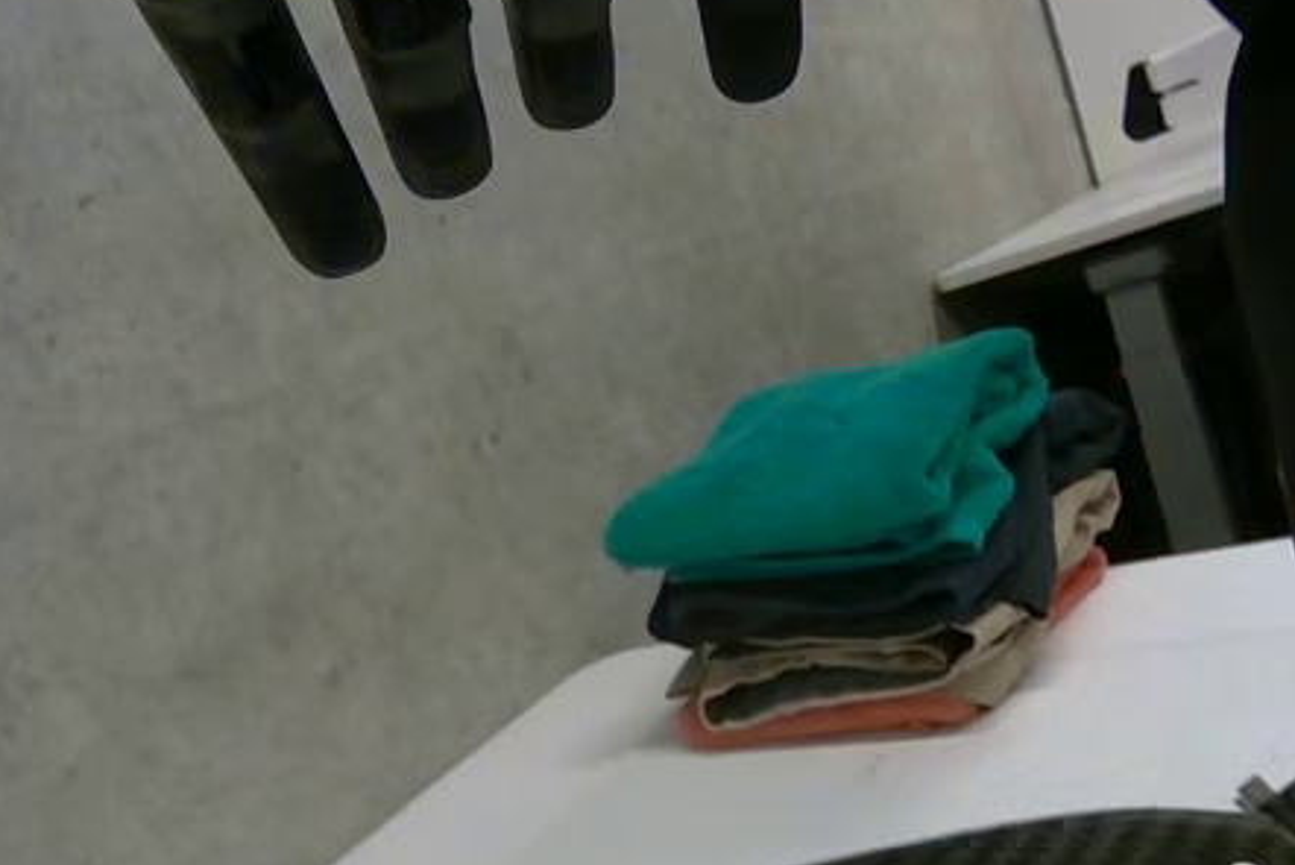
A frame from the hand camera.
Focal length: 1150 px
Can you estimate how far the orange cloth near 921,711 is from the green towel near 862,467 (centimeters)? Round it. They're about 14 cm apart.
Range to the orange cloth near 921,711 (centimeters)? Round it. 61 cm or so.
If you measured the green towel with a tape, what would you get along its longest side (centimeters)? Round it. It's about 24 cm long.
